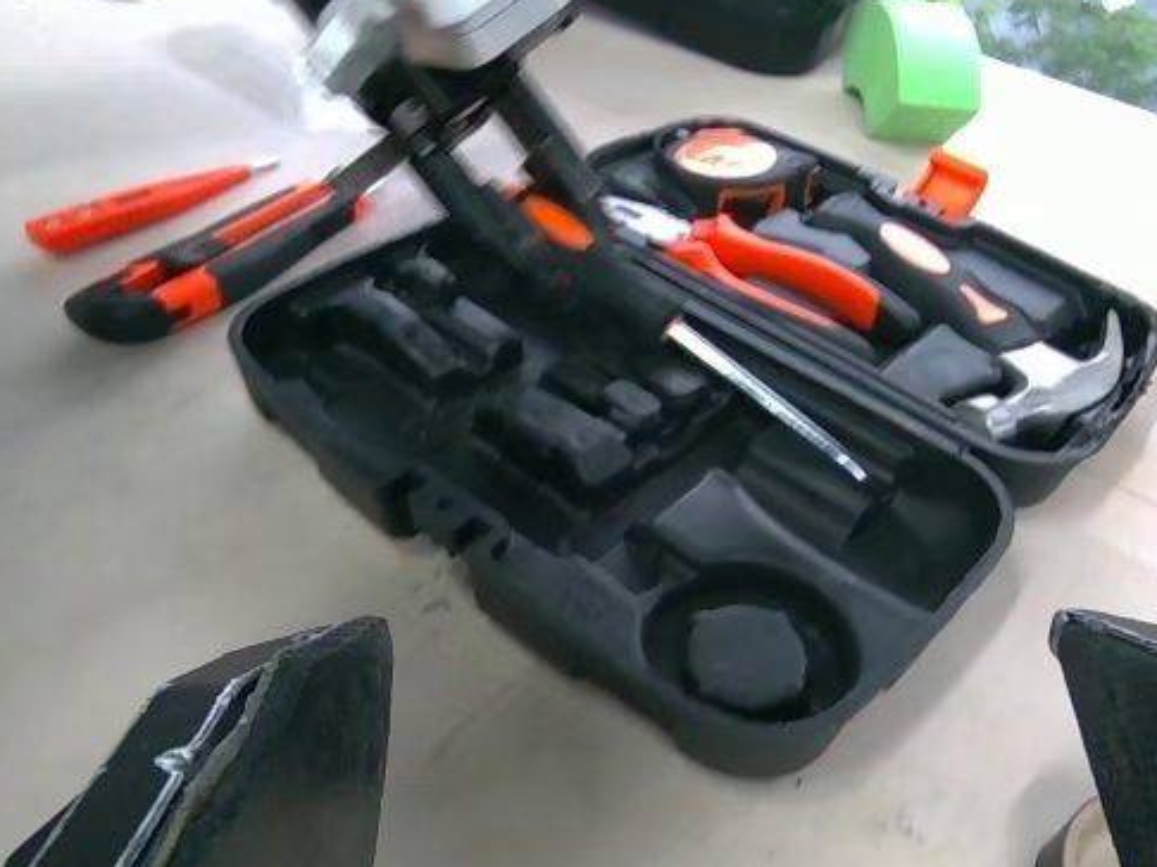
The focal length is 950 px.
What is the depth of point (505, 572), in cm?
25.8
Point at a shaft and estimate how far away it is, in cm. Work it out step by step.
Position in the image: (770, 403)
Endpoints: (669, 325), (863, 472)
Apparent size = √((863 - 669)² + (472 - 325)²) = 243 px
Actual size ≈ 8.7 cm
Distance = focal length · actual size / apparent size = 950 · 8.7 / 243 = 34.0 cm
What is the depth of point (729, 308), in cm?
34.5
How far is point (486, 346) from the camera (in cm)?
33.3
